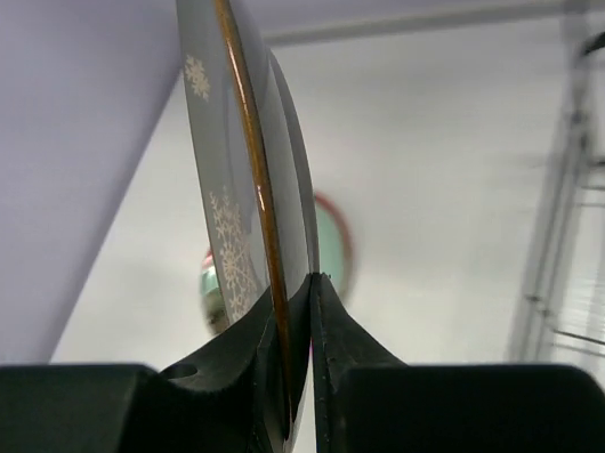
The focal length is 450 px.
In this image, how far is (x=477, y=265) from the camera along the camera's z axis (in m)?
0.42

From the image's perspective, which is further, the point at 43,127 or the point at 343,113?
the point at 43,127

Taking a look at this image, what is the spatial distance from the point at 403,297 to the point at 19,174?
22.71 inches

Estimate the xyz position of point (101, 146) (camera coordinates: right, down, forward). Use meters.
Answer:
(-0.334, -0.133, 0.757)

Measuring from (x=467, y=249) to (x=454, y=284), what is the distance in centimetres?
3.7

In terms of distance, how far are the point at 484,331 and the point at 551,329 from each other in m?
0.06

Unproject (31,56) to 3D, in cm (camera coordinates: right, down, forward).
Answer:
(-38.9, -24.5, 65.6)

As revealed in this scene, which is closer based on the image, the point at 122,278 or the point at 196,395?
the point at 196,395

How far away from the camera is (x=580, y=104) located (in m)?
0.43

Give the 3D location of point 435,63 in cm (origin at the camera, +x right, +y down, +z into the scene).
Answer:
(16.1, -19.8, 54.0)

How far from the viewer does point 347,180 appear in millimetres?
540

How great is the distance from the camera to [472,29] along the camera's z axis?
0.53 m

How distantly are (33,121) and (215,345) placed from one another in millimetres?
716

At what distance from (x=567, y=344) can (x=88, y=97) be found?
735mm

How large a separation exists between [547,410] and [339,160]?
0.54 m

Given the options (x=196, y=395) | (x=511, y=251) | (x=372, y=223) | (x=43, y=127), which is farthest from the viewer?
(x=43, y=127)

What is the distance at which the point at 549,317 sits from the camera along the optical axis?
0.37 meters

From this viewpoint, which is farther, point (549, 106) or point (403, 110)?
point (403, 110)

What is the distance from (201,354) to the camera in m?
0.09

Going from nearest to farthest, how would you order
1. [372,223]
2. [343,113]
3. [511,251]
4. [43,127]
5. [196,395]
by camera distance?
[196,395] < [511,251] < [372,223] < [343,113] < [43,127]

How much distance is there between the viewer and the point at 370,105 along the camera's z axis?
1.861 feet

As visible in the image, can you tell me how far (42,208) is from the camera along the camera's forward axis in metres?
0.70

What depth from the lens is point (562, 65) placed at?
17.88 inches
